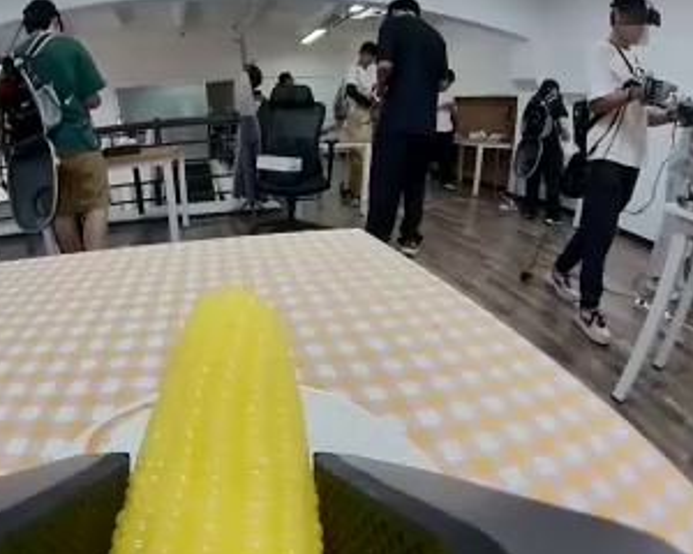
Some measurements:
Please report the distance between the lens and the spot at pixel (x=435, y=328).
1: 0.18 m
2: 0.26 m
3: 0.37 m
2
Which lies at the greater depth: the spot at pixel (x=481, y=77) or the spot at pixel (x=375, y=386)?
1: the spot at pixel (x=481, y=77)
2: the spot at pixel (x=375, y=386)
1
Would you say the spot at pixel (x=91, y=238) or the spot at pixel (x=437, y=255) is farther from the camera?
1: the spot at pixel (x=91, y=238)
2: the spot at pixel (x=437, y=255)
2
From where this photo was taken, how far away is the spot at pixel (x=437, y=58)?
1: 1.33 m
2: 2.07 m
2
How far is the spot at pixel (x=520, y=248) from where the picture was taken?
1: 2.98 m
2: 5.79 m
1
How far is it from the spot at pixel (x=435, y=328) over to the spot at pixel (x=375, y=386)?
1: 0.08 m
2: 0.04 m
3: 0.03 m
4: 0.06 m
1
